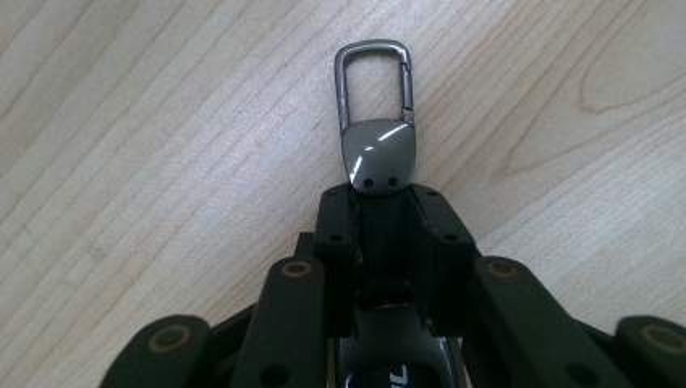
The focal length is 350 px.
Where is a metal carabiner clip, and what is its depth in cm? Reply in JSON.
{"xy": [377, 141], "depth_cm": 8.4}
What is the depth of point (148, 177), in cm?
11.2
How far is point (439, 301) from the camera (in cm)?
7.5
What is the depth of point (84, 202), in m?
0.11
